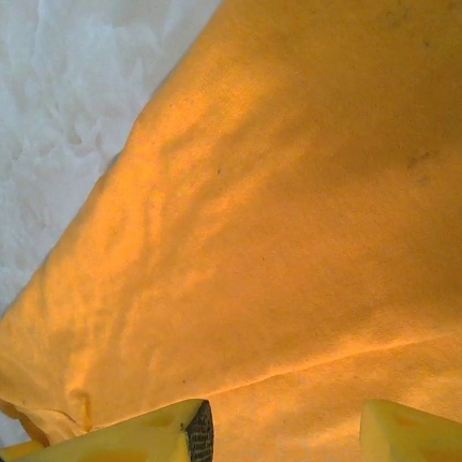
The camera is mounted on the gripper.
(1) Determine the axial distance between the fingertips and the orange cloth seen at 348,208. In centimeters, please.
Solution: 5.4
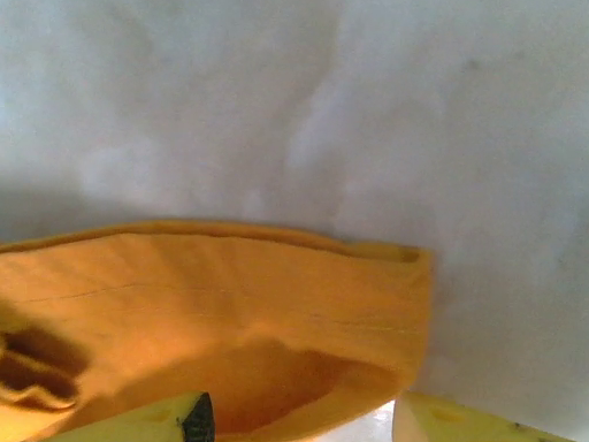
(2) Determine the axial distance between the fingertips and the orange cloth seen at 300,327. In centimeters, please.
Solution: 0.6
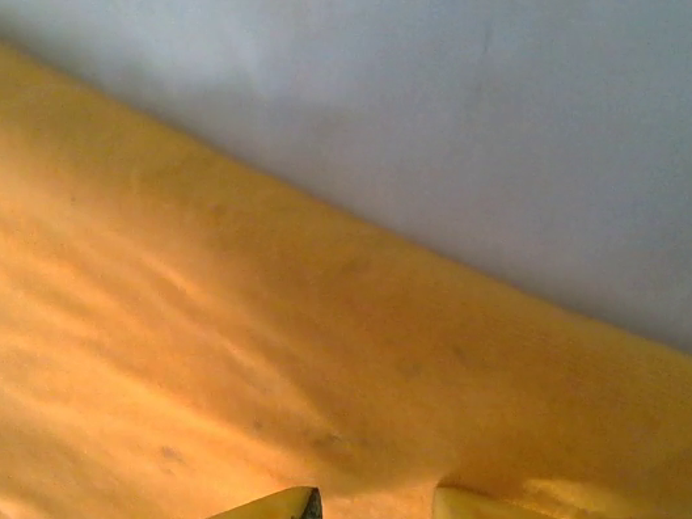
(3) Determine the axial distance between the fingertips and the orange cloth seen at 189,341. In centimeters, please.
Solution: 1.0
